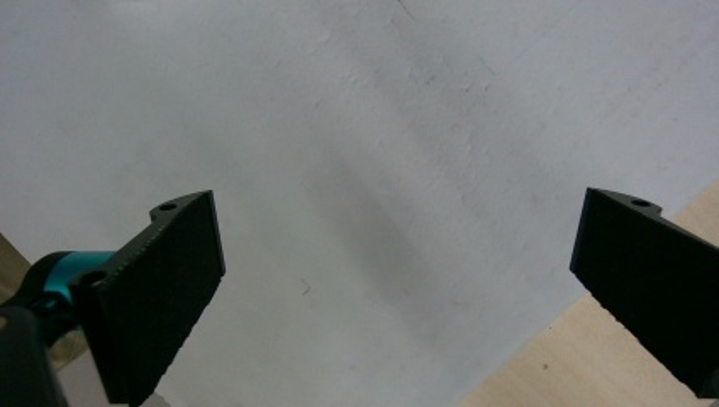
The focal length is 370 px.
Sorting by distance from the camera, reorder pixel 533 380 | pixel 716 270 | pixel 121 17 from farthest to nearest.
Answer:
1. pixel 533 380
2. pixel 121 17
3. pixel 716 270

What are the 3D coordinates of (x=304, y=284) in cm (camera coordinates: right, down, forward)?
(-2.8, 4.2, 19.4)

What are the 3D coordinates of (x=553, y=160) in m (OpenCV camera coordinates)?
(0.103, -0.023, 0.193)

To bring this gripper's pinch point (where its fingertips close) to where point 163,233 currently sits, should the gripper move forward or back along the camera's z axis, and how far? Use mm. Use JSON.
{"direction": "back", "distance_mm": 40}

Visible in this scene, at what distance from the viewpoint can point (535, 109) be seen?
0.192 metres

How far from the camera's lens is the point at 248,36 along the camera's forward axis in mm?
189

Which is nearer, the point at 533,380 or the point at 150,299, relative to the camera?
the point at 150,299

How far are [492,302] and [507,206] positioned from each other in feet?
0.171

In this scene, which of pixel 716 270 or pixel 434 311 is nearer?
pixel 716 270

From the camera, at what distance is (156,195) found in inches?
7.56

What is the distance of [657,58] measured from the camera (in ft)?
0.629

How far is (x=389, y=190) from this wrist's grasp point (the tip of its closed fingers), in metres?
0.082

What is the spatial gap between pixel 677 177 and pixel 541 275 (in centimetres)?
8.9

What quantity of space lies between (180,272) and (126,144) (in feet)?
0.480

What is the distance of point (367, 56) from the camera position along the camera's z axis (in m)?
0.190

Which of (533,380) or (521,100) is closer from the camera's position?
(521,100)

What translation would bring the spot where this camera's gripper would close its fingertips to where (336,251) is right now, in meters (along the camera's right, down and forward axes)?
(-0.020, 0.017, 0.081)

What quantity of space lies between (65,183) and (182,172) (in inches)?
2.44

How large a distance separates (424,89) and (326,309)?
127 millimetres

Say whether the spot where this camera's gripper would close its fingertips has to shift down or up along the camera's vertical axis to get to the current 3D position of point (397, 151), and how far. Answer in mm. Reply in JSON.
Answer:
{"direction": "up", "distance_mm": 36}

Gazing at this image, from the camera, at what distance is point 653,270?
0.243 ft

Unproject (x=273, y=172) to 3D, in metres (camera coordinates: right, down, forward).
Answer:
(-0.044, -0.017, 0.192)

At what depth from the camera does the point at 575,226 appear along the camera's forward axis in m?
0.194

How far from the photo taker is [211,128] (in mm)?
191

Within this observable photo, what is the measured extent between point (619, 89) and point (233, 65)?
20.3 cm

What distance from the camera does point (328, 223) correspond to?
193mm

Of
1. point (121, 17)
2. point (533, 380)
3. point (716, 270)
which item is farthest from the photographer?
point (533, 380)
